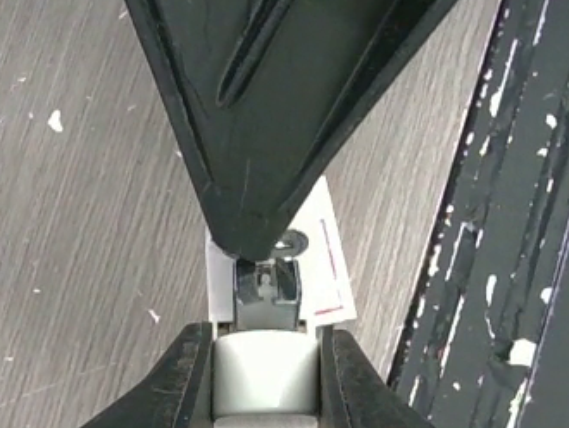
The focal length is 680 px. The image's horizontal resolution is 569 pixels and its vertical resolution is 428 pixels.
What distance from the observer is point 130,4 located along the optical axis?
116 mm

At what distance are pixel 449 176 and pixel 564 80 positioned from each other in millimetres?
76

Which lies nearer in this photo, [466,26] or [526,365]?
[526,365]

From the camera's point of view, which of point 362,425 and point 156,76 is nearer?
point 362,425

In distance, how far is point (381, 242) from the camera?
32.7 centimetres

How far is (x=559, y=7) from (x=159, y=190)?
21.9 centimetres

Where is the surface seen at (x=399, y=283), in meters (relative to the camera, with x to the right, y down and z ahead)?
(0.055, 0.034, 0.324)

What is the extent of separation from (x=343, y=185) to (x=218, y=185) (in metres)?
0.20

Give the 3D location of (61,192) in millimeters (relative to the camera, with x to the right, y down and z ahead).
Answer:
(-108, -10, 327)

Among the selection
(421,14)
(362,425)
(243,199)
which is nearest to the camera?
(362,425)

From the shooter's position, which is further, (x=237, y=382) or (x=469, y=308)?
(x=469, y=308)

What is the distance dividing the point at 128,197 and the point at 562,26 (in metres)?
0.23

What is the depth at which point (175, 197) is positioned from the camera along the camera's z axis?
0.33m

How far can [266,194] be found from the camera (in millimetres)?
138

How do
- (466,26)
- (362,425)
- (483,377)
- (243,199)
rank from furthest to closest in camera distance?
(466,26) → (483,377) → (243,199) → (362,425)

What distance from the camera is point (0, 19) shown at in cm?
33.9

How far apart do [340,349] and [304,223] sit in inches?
7.37

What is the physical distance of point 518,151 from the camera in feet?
1.10

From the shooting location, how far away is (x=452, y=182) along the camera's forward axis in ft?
1.10

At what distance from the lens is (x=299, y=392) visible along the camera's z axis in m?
0.12

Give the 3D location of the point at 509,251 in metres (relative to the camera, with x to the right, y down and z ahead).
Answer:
(0.109, 0.018, 0.328)

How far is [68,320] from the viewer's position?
1.042 ft

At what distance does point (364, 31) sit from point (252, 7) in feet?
0.07
